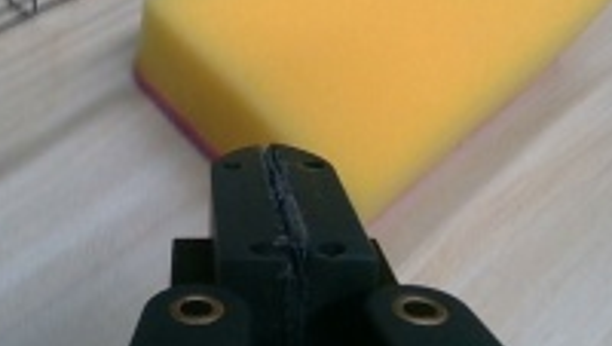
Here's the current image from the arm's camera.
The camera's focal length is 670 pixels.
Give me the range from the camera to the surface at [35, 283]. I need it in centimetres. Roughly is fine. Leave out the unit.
14
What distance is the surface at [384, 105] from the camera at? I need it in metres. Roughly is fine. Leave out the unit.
0.15
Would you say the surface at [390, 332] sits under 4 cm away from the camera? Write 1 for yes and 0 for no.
0
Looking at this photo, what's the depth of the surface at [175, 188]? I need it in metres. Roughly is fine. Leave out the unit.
0.16
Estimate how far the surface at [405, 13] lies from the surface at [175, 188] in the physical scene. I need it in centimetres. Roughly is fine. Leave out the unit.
7
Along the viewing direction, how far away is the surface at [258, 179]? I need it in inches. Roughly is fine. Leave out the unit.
4
